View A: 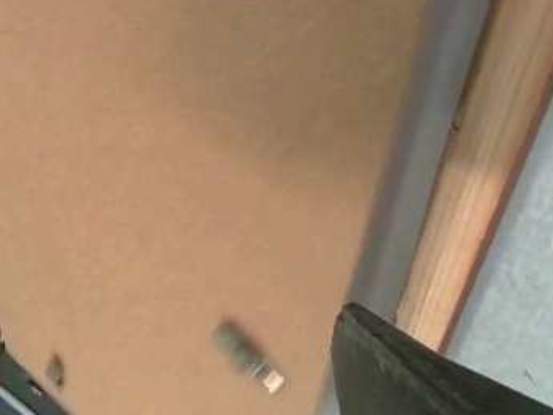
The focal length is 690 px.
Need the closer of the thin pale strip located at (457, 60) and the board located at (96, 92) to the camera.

The thin pale strip, by the look of it.

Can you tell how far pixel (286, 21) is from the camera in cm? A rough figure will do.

Depth: 18 centimetres.

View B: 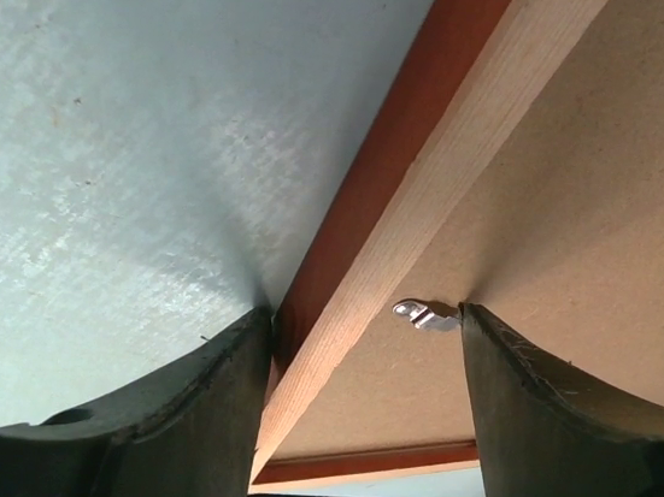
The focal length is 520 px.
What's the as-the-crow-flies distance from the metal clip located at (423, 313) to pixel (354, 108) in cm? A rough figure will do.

Roughly 7 centimetres in a straight line.

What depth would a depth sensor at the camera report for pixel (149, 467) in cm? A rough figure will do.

I'd say 7 centimetres.

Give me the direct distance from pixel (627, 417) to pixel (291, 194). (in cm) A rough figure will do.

I'd say 8 centimetres.

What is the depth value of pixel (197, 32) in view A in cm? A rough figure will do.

It's roughly 20 centimetres from the lens.

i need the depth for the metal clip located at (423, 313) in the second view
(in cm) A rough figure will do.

The metal clip located at (423, 313) in the second view sits about 15 centimetres away.

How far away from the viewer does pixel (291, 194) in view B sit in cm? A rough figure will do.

Looks like 12 centimetres.

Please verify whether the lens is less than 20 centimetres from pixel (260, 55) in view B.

Yes.

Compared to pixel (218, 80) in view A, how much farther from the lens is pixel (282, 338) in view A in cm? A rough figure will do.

3 centimetres behind.

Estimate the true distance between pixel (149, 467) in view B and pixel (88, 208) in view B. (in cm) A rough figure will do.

6 centimetres or so.

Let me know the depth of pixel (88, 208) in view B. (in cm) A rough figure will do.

11 centimetres, roughly.

